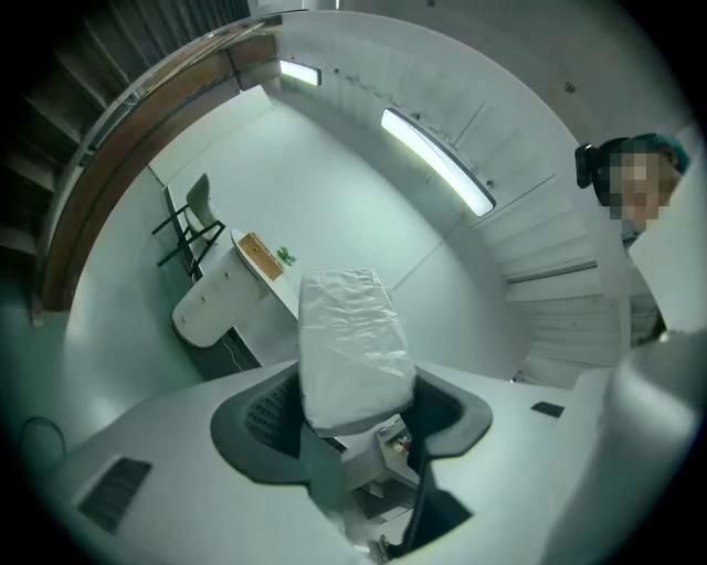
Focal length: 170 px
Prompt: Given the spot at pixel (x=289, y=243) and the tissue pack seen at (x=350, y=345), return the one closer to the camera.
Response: tissue pack seen at (x=350, y=345)

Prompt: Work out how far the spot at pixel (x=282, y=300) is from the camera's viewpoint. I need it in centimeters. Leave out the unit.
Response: 90.7

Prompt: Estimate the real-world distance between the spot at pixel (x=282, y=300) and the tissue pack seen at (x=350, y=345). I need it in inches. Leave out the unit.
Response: 35.7

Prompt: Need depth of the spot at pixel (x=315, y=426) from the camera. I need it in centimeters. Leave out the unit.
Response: 6.5

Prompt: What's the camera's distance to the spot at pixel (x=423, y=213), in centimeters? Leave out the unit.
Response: 166.4

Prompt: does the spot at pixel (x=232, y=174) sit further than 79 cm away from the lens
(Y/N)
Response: Y

